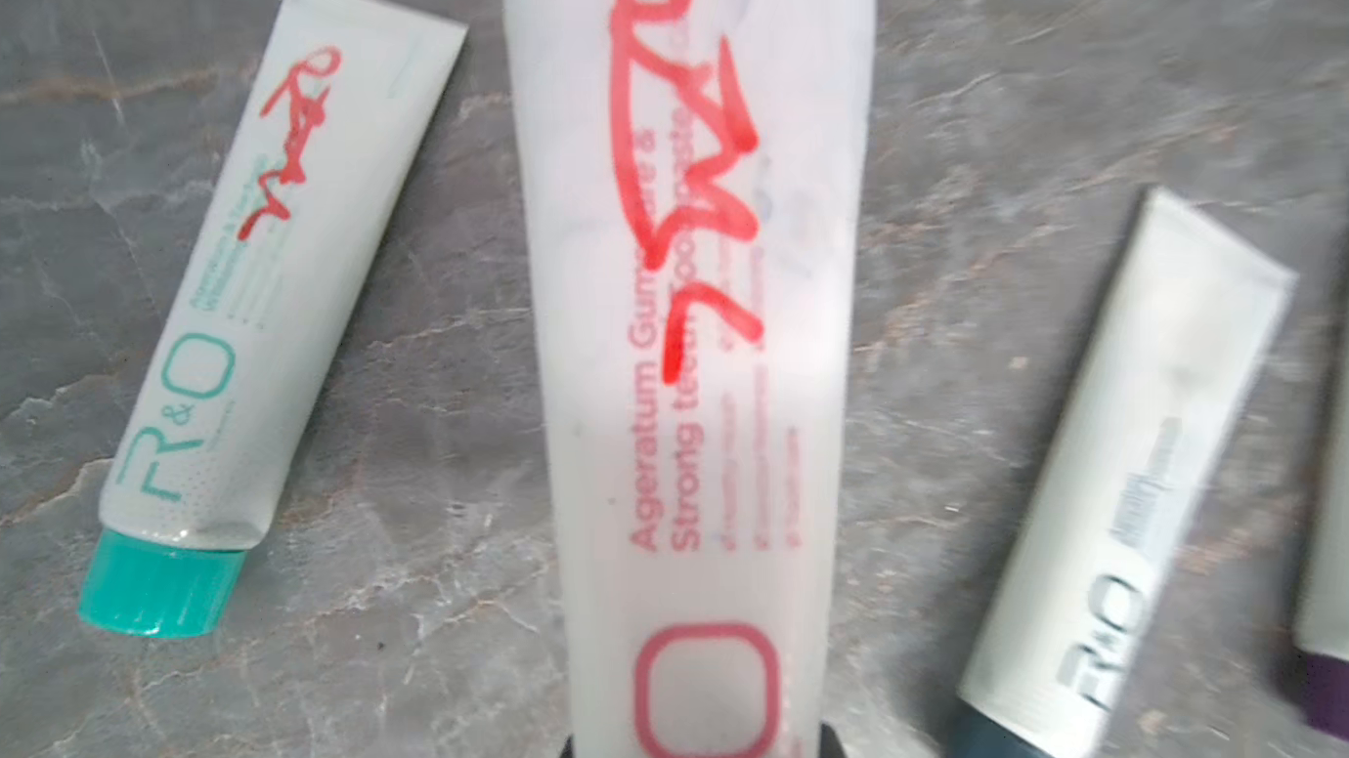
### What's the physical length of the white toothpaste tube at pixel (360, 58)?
0.157 m

